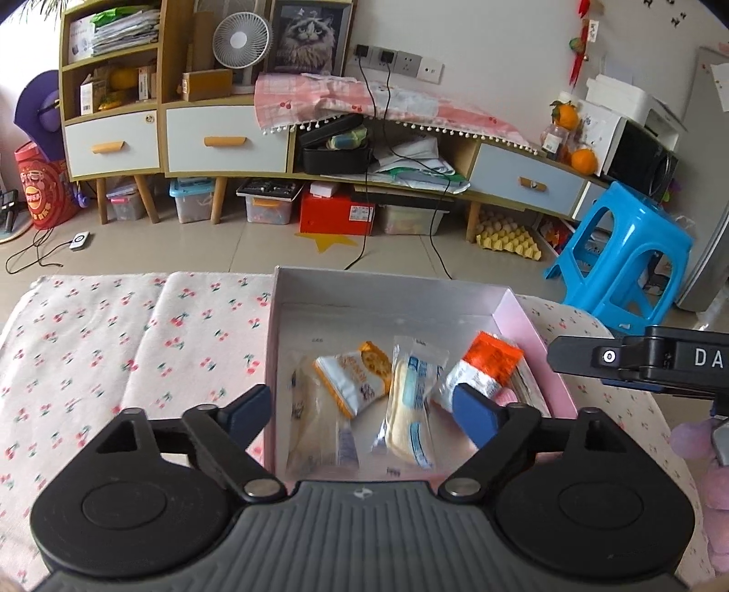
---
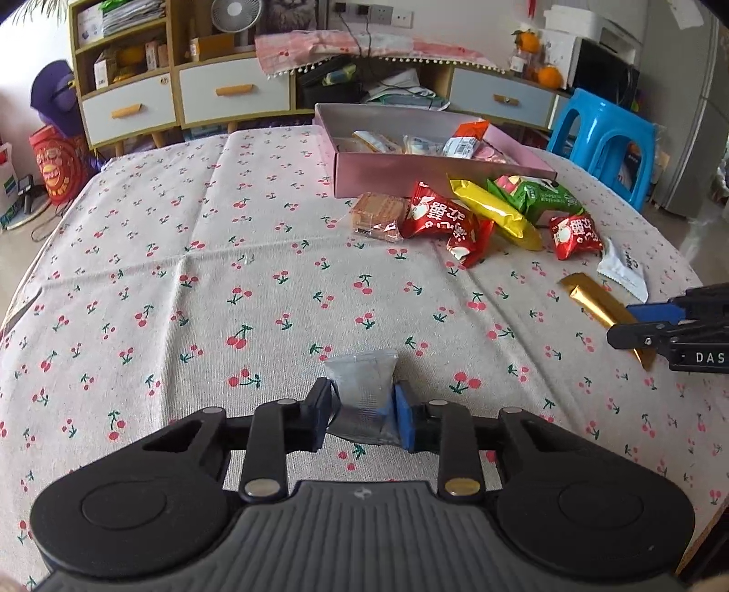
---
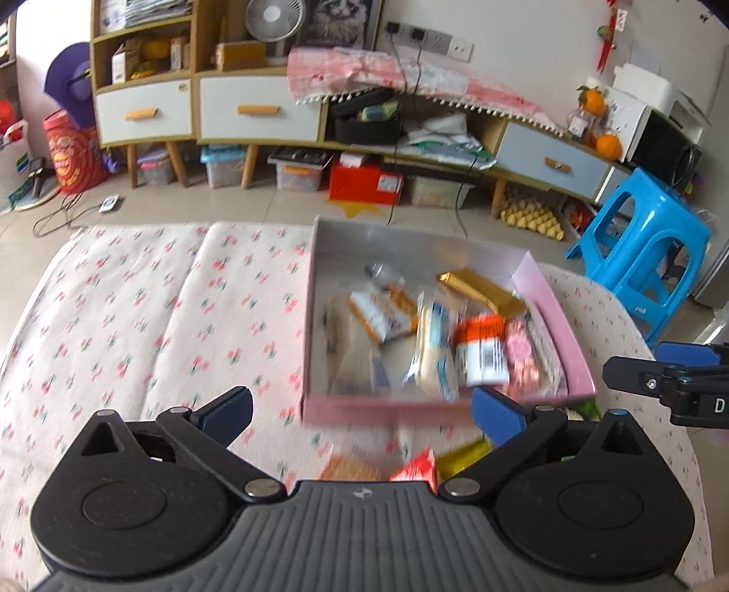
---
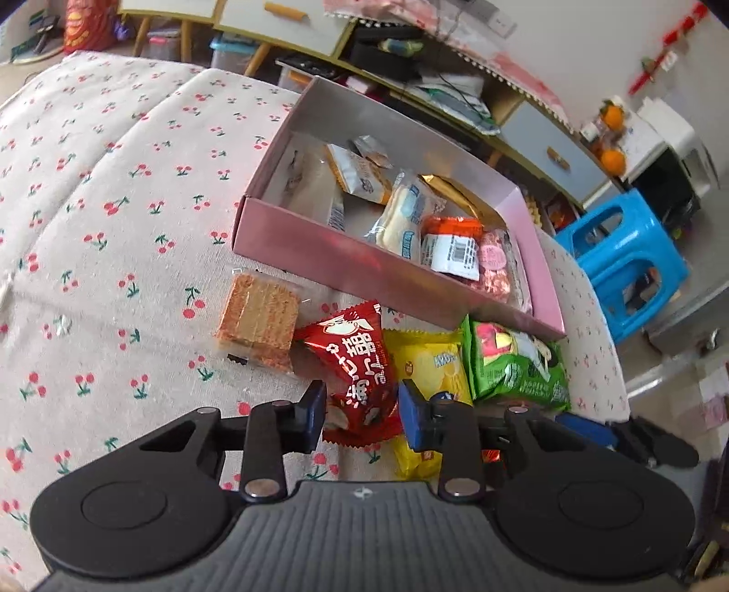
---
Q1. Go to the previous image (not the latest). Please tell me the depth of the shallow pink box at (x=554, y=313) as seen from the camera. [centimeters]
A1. 31.7cm

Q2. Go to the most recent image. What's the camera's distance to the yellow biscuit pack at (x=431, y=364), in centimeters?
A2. 18.9cm

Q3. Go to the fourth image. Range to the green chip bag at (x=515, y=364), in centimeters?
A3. 19.2cm

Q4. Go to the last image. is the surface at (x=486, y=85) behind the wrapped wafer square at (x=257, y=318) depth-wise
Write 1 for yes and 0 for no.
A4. 1

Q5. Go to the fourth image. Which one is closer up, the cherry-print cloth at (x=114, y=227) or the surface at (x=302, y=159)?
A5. The cherry-print cloth at (x=114, y=227)

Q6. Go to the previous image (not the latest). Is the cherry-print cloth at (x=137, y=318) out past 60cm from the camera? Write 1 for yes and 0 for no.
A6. 0

